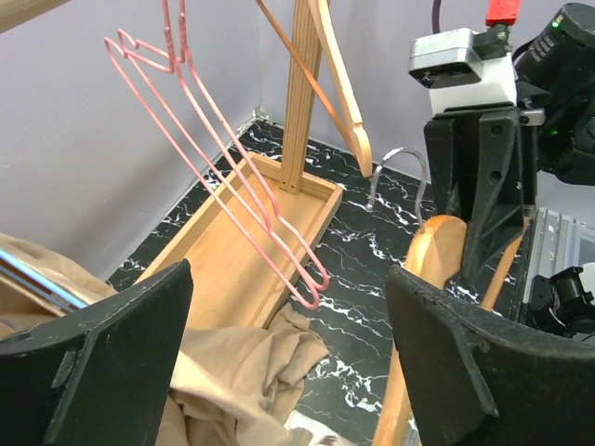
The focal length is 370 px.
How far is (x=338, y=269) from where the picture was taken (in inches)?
28.34

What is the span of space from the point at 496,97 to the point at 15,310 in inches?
20.37

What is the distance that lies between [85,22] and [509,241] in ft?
1.92

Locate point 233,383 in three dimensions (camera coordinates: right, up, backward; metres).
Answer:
(-0.075, -0.209, -0.480)

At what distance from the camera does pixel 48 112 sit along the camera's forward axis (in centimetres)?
50.5

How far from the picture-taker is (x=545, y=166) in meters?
0.34

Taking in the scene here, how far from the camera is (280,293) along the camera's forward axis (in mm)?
633

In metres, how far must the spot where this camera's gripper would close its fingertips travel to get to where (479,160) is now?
0.19

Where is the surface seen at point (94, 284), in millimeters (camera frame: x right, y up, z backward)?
(-268, -81, -494)

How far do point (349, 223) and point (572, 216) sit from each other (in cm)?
50.2

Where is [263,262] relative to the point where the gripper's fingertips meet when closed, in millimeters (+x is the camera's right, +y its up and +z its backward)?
(-52, -54, -571)

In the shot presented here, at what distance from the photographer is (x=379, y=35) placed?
714 mm

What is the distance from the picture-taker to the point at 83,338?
7.3 centimetres

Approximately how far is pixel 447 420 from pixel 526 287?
2.468 feet

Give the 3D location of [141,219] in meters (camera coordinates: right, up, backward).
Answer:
(-0.310, 0.012, -0.757)

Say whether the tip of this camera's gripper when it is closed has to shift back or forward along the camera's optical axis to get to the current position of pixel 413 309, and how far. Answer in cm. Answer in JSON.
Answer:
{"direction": "back", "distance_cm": 3.7}

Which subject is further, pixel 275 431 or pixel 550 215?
pixel 550 215

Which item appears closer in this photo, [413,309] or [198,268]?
[413,309]

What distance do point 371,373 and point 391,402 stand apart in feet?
1.39

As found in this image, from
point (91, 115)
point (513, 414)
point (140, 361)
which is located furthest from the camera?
point (91, 115)

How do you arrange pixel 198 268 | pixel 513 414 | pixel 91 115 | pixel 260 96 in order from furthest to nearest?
1. pixel 260 96
2. pixel 198 268
3. pixel 91 115
4. pixel 513 414

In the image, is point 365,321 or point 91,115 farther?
point 365,321

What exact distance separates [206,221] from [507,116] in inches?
23.90

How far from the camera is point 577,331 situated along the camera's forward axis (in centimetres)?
55.9

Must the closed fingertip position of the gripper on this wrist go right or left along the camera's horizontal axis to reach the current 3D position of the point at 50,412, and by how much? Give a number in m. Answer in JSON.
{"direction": "left", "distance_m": 0.041}

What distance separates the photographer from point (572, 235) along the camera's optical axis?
78.1cm

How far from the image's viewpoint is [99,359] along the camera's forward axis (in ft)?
0.26
